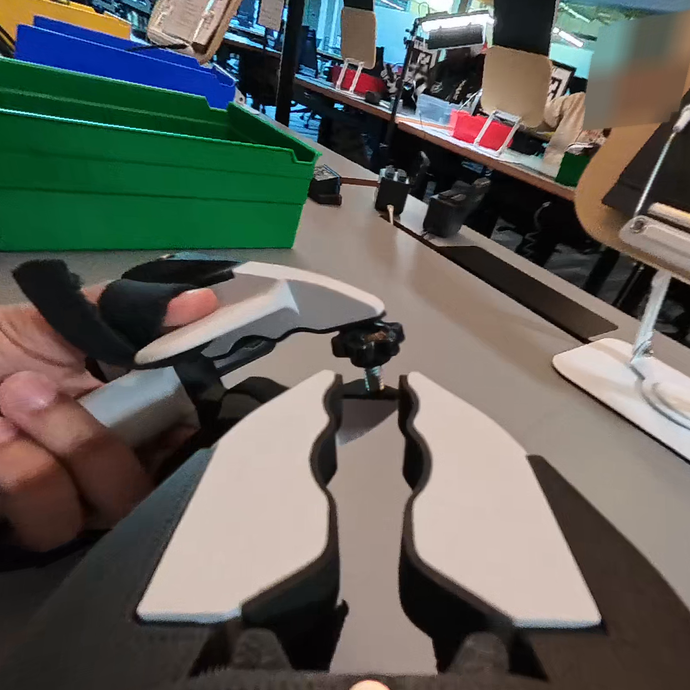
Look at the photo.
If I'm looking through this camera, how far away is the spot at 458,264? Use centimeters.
That's 63.2 cm.
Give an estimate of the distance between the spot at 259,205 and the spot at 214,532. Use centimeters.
Around 43.4 cm.
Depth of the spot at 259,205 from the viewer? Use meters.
Estimated at 0.471 m.
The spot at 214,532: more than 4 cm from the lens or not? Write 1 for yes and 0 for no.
1
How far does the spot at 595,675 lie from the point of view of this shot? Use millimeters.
Around 51 mm.
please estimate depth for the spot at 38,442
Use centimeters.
Its depth is about 13.5 cm.
